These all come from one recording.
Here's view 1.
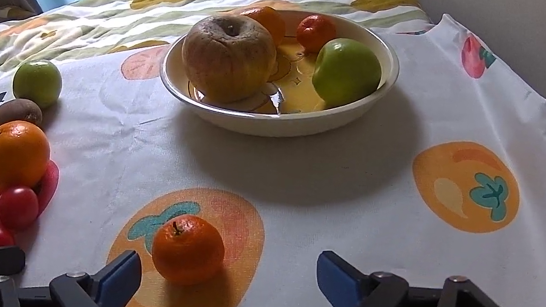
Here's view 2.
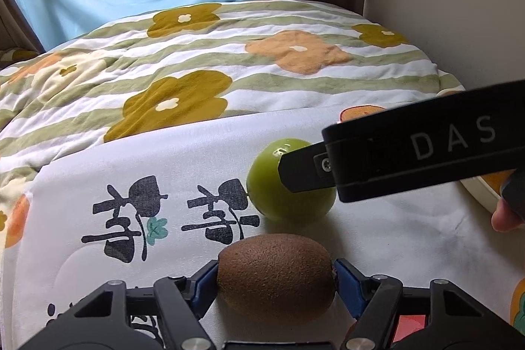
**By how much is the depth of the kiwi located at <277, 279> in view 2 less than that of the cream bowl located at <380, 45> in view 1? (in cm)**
15.6

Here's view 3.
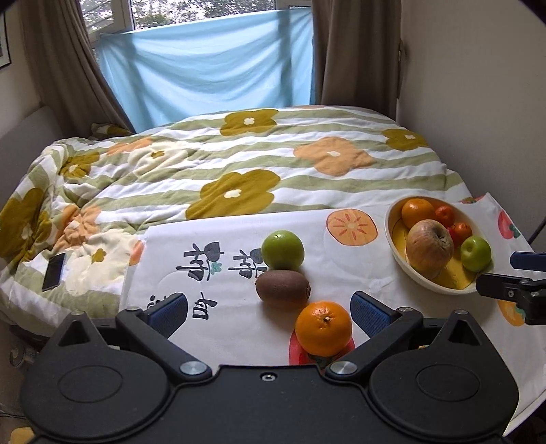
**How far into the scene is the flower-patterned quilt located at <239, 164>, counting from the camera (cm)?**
87.2

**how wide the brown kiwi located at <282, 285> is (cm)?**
6.5

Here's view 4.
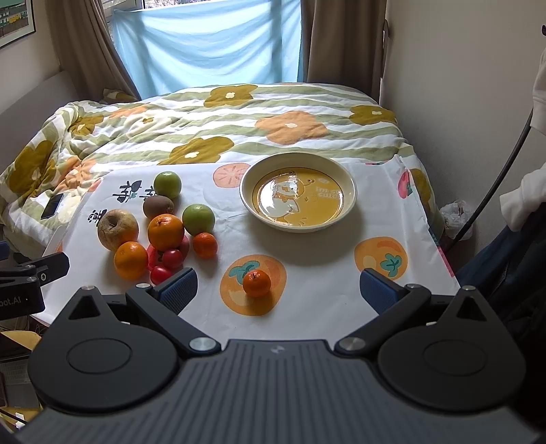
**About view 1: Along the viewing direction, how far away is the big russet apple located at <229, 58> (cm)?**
23.5

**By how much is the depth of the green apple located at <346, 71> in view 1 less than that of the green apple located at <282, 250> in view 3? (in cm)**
8.6

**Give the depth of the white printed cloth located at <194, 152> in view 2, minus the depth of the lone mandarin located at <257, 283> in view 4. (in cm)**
-9.6

